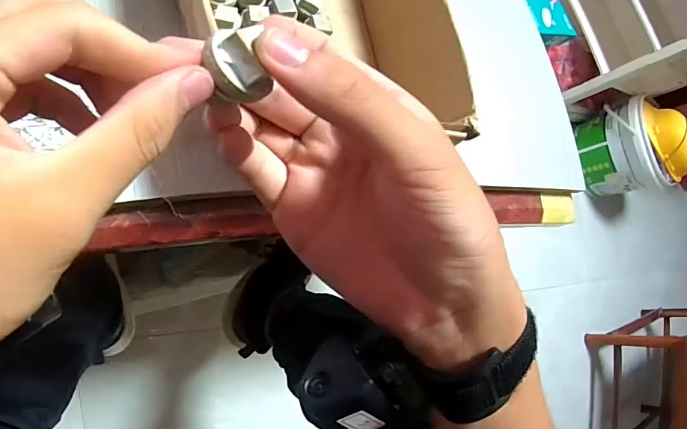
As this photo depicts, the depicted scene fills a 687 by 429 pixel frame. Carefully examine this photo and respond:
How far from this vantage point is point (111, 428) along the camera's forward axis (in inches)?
29.86

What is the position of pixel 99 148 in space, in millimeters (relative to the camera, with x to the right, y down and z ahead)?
(-59, -19, 104)

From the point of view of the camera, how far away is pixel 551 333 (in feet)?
4.876

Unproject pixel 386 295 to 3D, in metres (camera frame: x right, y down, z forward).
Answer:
(0.017, 0.030, 0.176)

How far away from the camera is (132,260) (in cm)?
61.7

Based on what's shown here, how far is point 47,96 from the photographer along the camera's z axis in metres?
0.140

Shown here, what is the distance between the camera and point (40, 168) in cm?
9.2

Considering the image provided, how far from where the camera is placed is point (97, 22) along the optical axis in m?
0.102

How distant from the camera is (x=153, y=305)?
637 mm

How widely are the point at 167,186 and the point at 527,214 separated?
1.272ft

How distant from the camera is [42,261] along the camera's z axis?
9.6cm

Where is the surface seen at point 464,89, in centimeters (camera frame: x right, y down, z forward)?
(9.5, -9.5, 33.3)

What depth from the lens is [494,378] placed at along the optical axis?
17.5 cm
